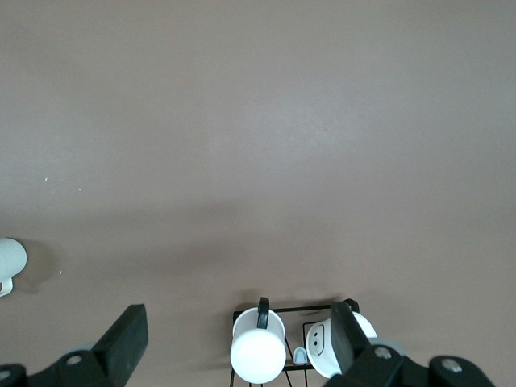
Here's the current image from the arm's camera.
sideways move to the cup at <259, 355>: 1.2 centimeters to the right.
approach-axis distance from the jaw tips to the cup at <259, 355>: 28.9 centimeters.
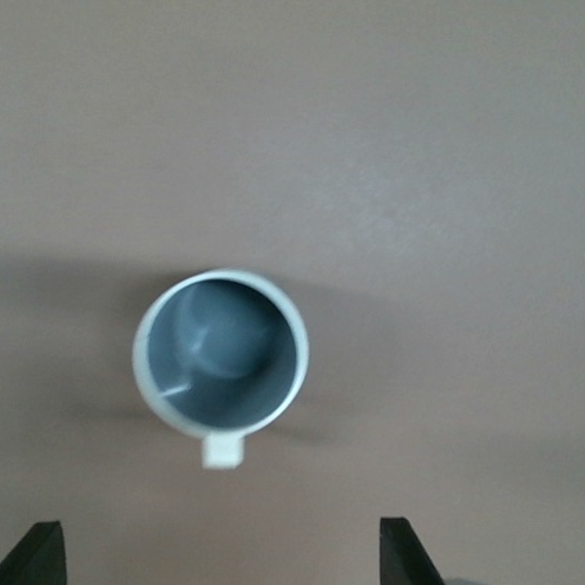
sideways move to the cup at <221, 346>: 1.1 centimeters to the left.
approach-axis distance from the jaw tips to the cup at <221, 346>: 19.1 centimeters.
